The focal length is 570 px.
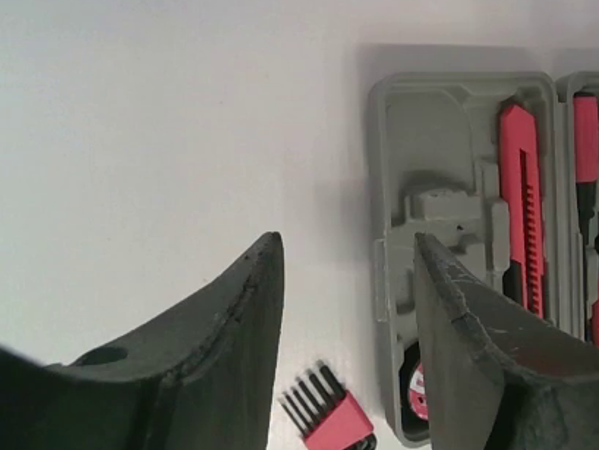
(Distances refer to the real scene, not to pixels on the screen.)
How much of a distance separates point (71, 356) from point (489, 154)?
0.244 metres

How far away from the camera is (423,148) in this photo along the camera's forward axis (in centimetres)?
31.3

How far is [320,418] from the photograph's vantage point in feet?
1.026

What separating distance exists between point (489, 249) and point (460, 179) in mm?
45

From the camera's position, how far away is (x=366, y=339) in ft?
1.052

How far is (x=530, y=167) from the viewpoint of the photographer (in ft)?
1.073

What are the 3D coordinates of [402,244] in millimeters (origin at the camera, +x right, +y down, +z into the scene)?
(56, 10, 309)

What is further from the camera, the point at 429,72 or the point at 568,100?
the point at 568,100

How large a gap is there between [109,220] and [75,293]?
0.035 metres

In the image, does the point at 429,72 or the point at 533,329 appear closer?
the point at 533,329

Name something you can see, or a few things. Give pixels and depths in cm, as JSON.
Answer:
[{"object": "hex keys", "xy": [330, 419], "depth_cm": 31.3}]

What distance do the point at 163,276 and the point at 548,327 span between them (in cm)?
21.9

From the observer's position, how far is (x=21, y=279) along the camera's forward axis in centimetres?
25.9

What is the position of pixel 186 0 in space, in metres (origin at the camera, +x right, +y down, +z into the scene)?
(-0.053, -0.105, 0.266)

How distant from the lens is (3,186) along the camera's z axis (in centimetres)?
25.2

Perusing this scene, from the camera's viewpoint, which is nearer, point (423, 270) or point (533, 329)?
point (533, 329)

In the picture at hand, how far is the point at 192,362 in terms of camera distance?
0.241 feet

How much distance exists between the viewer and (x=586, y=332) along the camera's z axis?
35.8 cm
